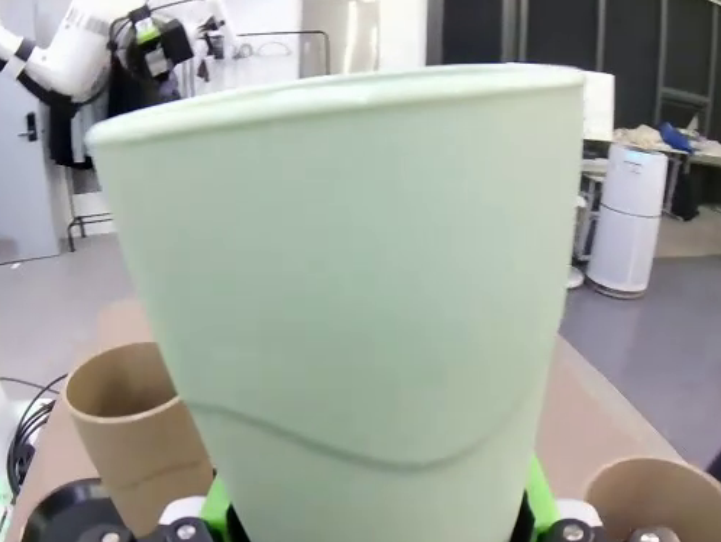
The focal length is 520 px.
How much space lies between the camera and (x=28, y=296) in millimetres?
2895

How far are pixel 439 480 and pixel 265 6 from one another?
419.1 centimetres

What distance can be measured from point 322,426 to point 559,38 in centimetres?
508.4

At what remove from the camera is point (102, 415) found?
299 mm

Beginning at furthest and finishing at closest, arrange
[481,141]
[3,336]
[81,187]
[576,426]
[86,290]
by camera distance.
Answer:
[81,187] → [86,290] → [3,336] → [576,426] → [481,141]

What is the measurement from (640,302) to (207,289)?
10.569 ft

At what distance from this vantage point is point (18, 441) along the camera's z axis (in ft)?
1.86

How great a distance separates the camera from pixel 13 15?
2.93 metres

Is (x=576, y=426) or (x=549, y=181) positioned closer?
(x=549, y=181)

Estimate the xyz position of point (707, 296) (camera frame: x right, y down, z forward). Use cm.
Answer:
(230.6, 12.6, 290.4)

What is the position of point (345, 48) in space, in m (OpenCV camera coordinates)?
(-0.115, -1.755, 3.833)

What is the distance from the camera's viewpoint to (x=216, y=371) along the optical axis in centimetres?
7.1

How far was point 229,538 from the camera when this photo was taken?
0.330 ft

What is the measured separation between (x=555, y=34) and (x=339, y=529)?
5.06m

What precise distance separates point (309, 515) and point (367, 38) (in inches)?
165.89

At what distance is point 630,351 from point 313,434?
2.62m

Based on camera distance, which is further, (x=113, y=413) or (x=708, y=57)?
(x=708, y=57)

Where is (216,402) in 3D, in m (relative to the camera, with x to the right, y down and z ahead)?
(-0.022, 0.020, 0.075)

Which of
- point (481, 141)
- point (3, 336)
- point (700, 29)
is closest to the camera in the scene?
point (481, 141)

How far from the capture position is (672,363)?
2.18 meters

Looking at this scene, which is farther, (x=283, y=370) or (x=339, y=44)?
(x=339, y=44)

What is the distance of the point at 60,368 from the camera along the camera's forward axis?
213.1 cm

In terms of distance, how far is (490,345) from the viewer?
2.73 inches
